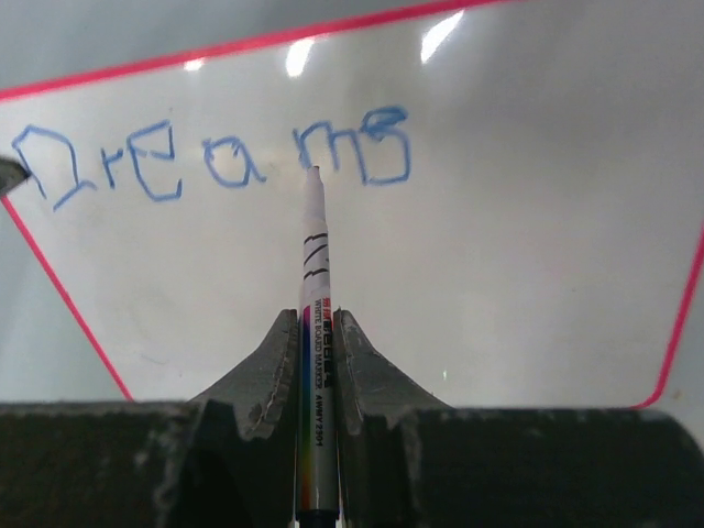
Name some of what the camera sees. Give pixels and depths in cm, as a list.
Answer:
- whiteboard marker (312, 253): 15.9 cm

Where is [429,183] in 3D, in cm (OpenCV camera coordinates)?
(4.2, -4.5, 26.7)

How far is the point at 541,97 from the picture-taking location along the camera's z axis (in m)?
0.237

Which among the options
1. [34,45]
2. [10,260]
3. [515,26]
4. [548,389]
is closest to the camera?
[515,26]

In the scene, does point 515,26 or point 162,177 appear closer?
point 515,26

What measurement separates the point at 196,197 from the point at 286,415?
224 millimetres

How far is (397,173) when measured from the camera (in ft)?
0.869

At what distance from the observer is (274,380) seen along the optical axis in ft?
0.289

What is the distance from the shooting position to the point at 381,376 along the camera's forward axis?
91 mm

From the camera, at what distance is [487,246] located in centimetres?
28.9

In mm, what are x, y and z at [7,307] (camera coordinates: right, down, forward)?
(-380, 48, 492)

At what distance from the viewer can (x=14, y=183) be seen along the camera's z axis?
274mm

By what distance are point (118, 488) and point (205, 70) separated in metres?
0.244

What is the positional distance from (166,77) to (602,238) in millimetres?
257

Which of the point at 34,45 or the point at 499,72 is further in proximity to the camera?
the point at 34,45

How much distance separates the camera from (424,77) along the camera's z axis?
23.4 cm

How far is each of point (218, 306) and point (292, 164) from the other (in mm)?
123

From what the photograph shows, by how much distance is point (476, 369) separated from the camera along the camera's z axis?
13.70 inches
